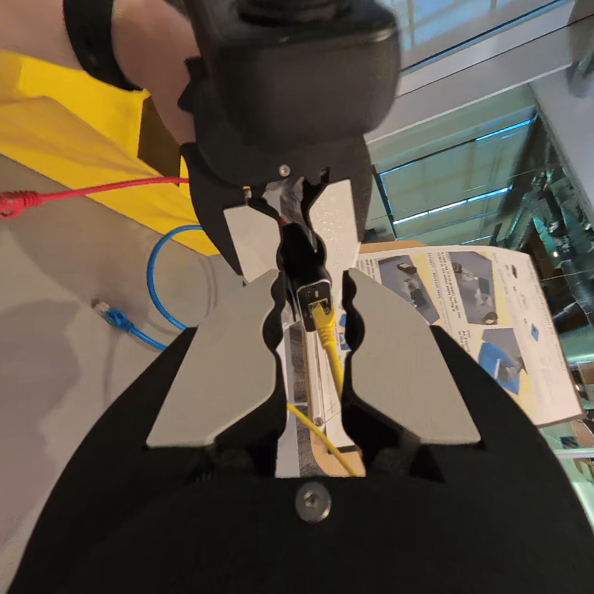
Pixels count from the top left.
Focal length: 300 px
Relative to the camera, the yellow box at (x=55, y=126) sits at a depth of 24 cm.
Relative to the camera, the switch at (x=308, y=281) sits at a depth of 18 cm.
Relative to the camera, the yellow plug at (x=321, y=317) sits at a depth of 18 cm.
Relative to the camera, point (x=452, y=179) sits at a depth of 456 cm.
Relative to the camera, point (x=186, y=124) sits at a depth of 16 cm.
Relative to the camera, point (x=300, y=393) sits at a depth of 71 cm.
